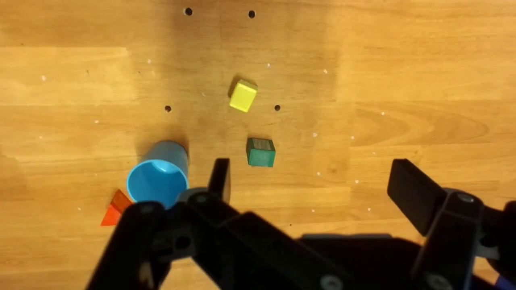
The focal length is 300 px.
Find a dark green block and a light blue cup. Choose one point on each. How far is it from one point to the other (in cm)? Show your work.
Dark green block: at (261, 153), depth ~ 40.8 cm
Light blue cup: at (158, 181), depth ~ 42.1 cm
Offset across the image ~ 15.2 cm
Depth offset = 42.1 - 40.8 = 1.3 cm
Distance = sqrt(offset across the image**2 + depth offset**2) = sqrt(15.2**2 + 1.3**2) = 15.3 cm
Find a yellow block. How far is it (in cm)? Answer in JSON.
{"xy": [243, 95], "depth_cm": 37.1}
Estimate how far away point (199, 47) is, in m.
0.388
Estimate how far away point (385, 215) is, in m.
0.529
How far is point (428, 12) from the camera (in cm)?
39.1
